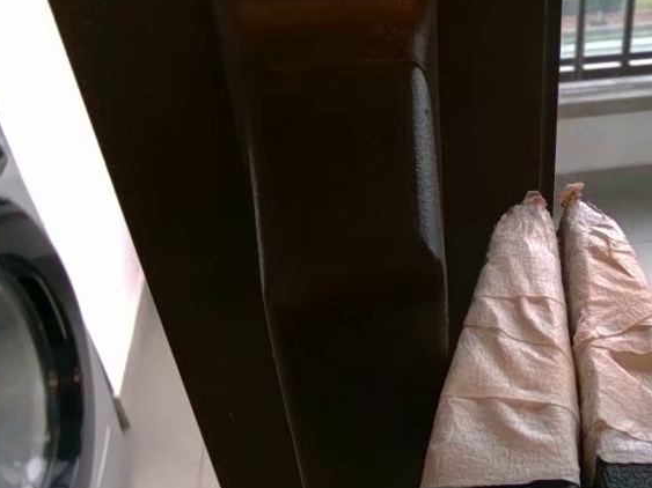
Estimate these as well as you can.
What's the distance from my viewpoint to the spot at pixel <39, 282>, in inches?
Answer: 39 in.
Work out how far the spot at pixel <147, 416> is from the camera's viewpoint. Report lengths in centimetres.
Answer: 161 cm.
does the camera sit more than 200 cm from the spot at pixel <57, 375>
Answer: No.
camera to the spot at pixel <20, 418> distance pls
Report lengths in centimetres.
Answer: 94 cm.
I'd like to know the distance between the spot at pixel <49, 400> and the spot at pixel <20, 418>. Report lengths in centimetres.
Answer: 9 cm.
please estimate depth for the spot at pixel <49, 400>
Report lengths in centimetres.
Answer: 103 cm.
